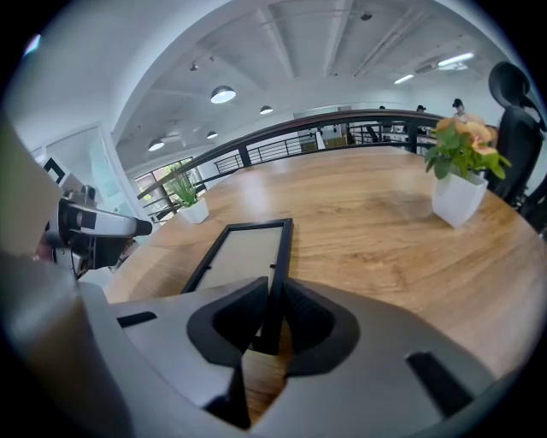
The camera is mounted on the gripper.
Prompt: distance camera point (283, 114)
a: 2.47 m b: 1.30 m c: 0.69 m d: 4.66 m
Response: d

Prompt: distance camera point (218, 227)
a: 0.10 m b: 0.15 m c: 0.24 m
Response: c

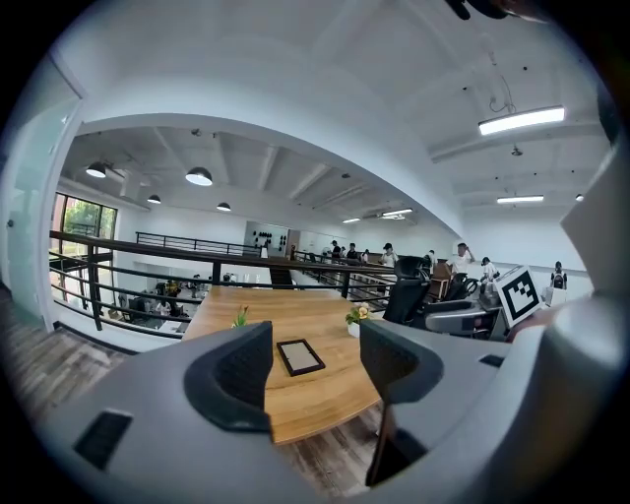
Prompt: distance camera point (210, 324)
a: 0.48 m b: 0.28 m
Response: a

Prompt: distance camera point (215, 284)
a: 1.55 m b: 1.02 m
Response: b

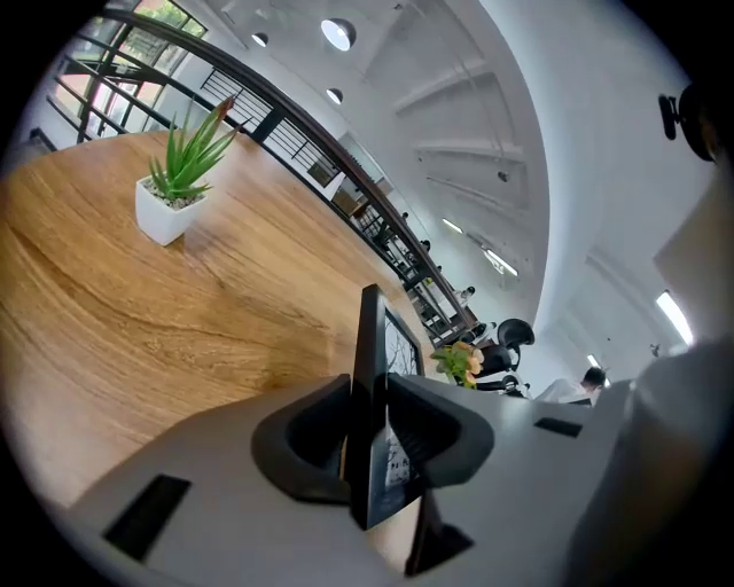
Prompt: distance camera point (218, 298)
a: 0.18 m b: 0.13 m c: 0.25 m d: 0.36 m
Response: b

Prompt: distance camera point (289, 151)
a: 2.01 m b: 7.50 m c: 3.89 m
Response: c

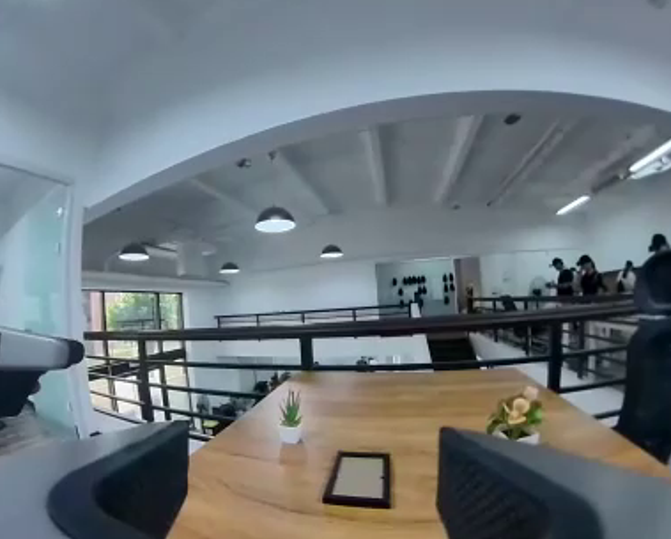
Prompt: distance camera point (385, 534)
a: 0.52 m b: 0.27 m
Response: b

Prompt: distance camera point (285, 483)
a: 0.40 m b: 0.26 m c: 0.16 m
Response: a

